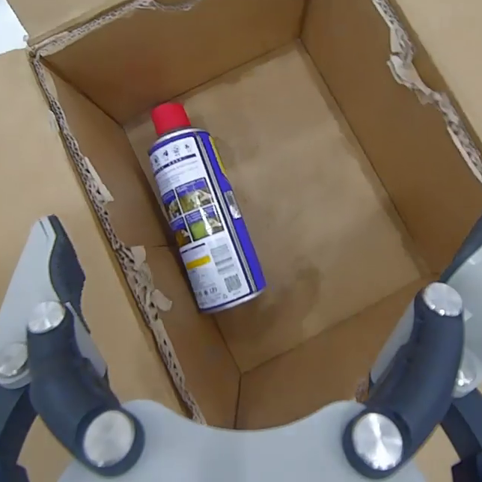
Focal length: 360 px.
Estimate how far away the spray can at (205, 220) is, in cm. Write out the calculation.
True size ~ 19.2 cm
Edge pixels: (164, 104), (236, 305)
Size in pixels = sqrt((236 - 164)**2 + (305 - 104)**2) = 214 px
Depth = focal length * true size / size in pixels = 360 * 19.2 / 214 = 32.3 cm
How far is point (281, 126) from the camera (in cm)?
38.2
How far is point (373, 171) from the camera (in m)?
0.373
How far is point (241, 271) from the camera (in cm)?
30.1
